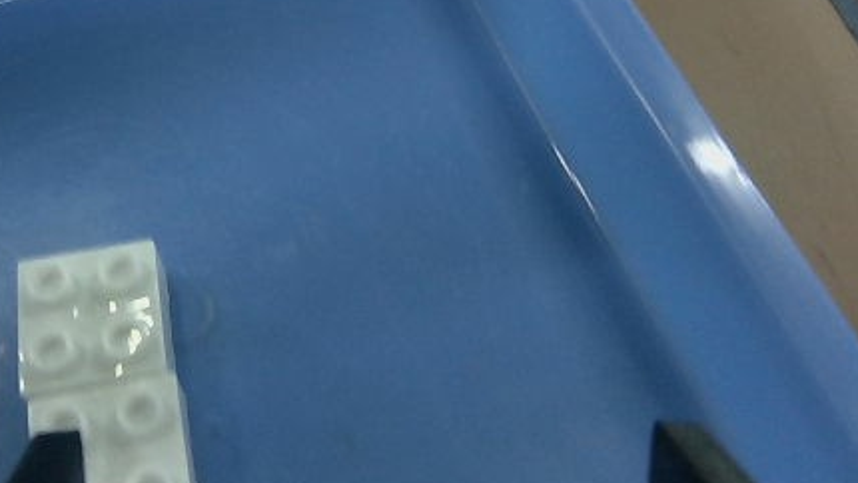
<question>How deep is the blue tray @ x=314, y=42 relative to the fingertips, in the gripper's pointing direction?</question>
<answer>about 11.8 centimeters</answer>
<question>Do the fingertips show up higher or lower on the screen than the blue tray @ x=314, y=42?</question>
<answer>lower</answer>
